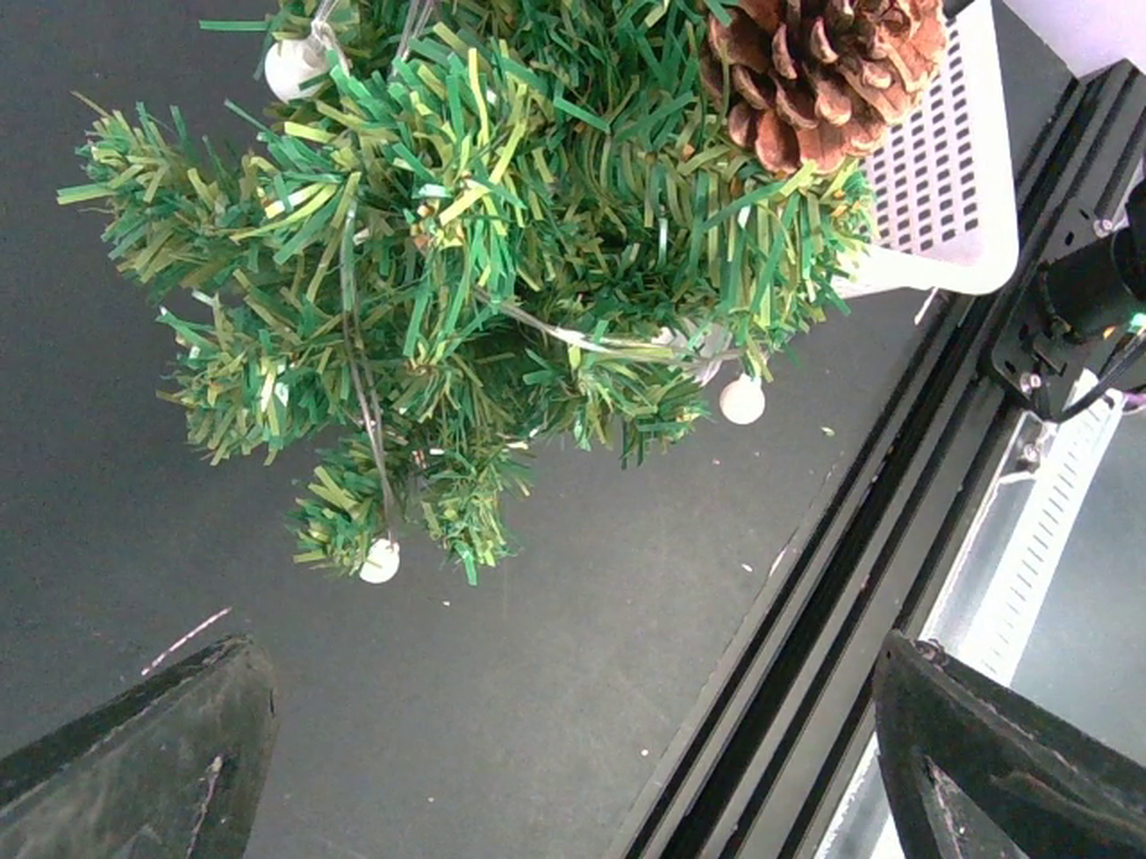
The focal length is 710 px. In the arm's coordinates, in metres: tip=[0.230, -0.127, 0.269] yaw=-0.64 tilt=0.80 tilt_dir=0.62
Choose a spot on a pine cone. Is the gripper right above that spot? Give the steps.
Pine cone: pixel (826, 72)
Spot straight below the gripper: (418, 659)
Gap right in the image ≈ 0.037 m
Gap up in the image ≈ 0.097 m
Image right, in the arm's axes = (cos(yaw), sin(yaw)) = (cos(-0.64), sin(-0.64)) = (0.802, -0.597)
Image up, in the arm's axes = (-sin(yaw), cos(yaw)) = (0.597, 0.802)
Move = gap right · image right + gap up · image up = 0.037 · (0.802, -0.597) + 0.097 · (0.597, 0.802) = (0.088, 0.056) m
Target = tip + move = (0.230, -0.127) + (0.088, 0.056) = (0.318, -0.071) m
Distance to move = √(0.088² + 0.056²) = 0.104 m
Lined up (within 0.02 m)? 0.104 ≥ 0.02, so no
